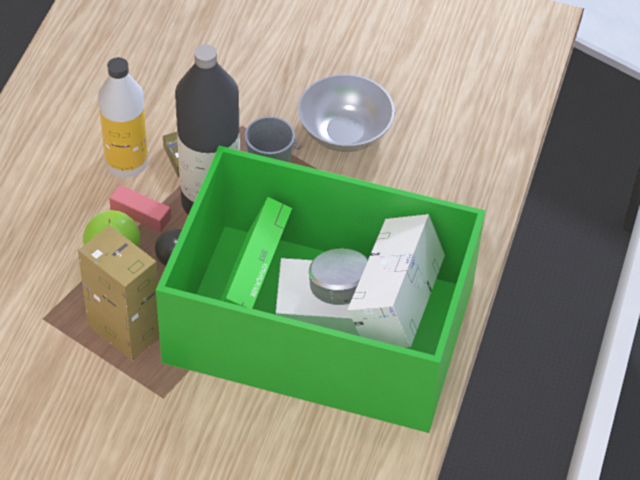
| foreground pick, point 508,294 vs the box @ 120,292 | box @ 120,292 |
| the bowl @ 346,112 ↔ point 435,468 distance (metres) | 0.64 |
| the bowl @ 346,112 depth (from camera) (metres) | 2.66 |
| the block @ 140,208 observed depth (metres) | 2.50 |
